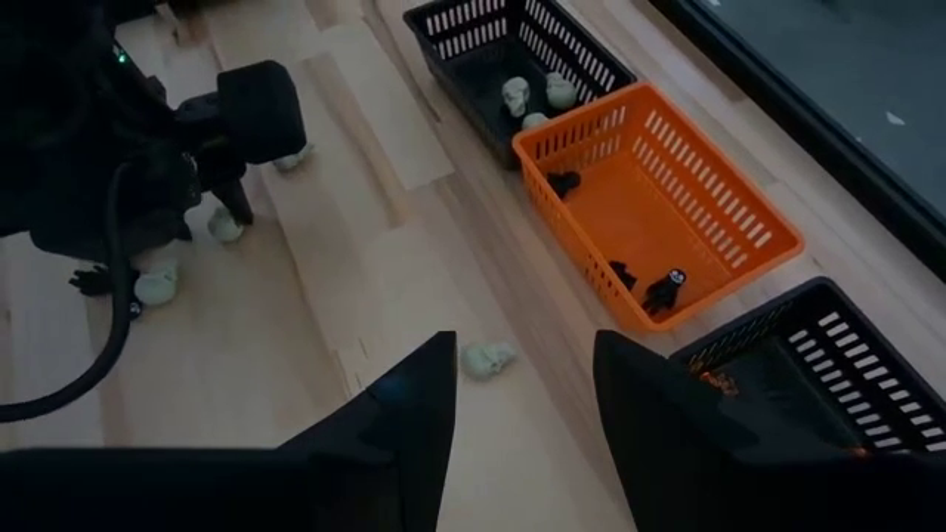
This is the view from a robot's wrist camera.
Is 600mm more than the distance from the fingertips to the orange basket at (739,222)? yes
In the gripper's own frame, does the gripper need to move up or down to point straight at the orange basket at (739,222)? down
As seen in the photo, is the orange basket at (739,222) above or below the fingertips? above
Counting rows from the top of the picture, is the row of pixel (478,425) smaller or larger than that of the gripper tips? larger
